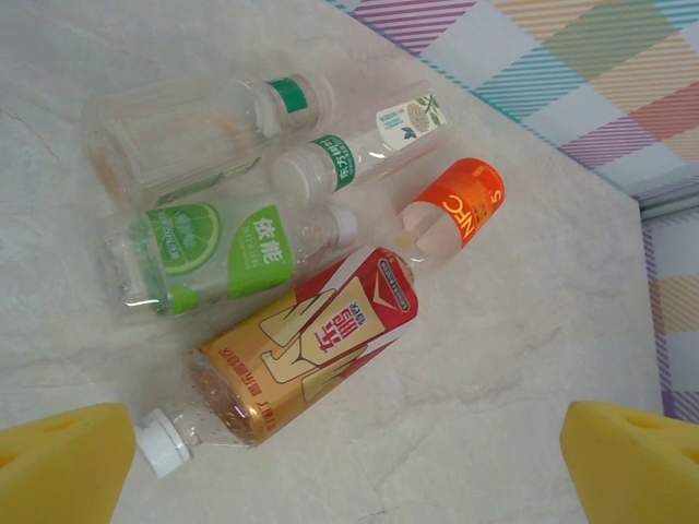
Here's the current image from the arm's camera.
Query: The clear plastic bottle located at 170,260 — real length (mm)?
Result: 158 millimetres
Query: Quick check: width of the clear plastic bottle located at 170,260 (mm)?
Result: 55 millimetres
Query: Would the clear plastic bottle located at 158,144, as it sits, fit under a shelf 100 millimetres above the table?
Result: yes
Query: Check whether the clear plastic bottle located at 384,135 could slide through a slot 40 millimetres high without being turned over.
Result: no
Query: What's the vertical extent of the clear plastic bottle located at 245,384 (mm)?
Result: 65 millimetres
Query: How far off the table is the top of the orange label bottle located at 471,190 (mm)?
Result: 63 millimetres
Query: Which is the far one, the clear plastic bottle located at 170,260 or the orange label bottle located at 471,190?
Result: the orange label bottle
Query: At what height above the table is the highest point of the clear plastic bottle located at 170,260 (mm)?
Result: 57 millimetres
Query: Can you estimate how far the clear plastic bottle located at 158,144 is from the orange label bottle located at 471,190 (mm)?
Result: 239 millimetres
